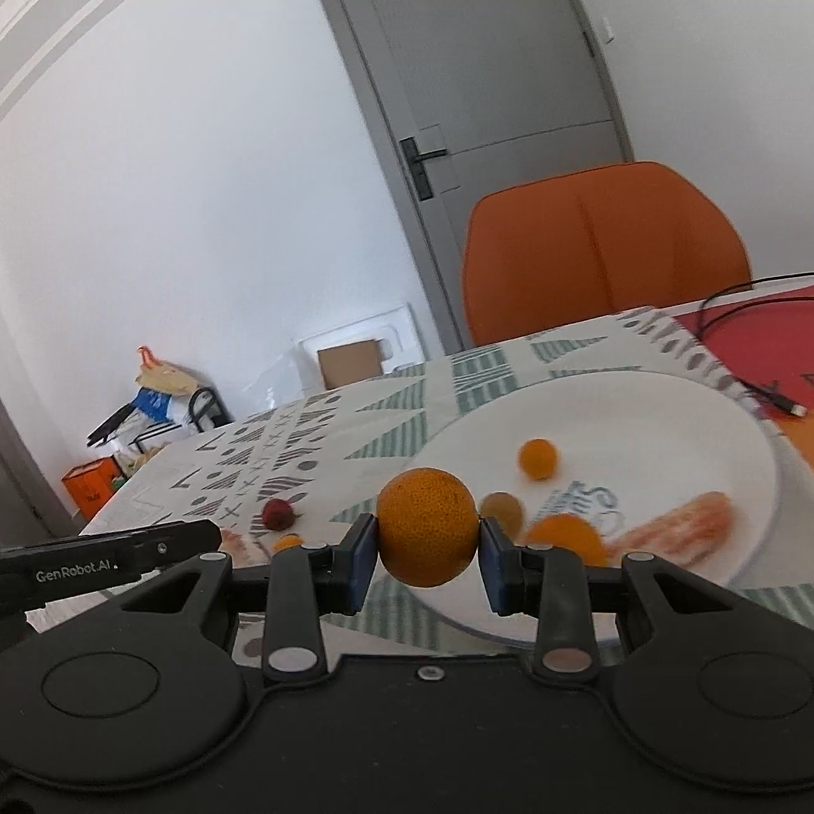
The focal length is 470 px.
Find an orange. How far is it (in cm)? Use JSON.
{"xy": [429, 524], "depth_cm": 12.0}
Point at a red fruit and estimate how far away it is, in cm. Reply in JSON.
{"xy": [277, 515], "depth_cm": 31.7}
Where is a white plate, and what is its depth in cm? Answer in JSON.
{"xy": [642, 442], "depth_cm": 25.9}
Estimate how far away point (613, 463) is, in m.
0.262
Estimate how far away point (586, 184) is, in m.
0.685
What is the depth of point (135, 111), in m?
1.316
